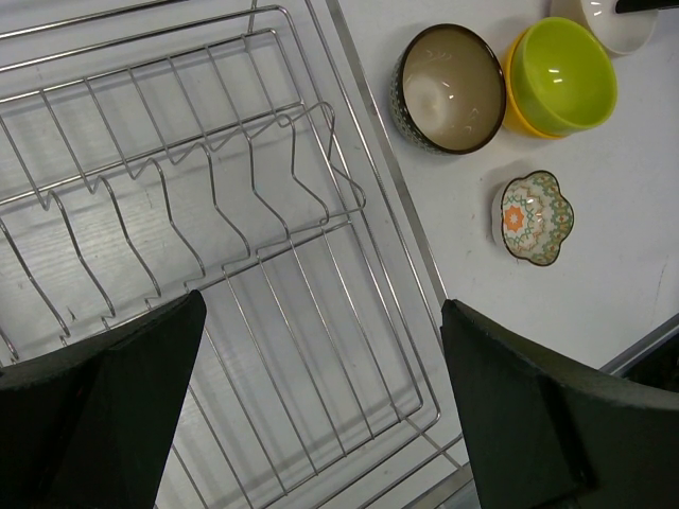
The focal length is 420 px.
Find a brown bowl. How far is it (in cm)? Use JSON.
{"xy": [448, 87], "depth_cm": 41.2}
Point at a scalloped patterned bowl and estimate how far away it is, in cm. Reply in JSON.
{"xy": [537, 217], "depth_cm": 46.4}
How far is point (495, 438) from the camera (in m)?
0.097
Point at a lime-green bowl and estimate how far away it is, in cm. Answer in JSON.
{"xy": [562, 69], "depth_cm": 41.9}
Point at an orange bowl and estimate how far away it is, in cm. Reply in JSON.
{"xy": [520, 115], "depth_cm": 39.2}
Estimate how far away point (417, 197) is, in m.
0.420
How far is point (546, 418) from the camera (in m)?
0.074
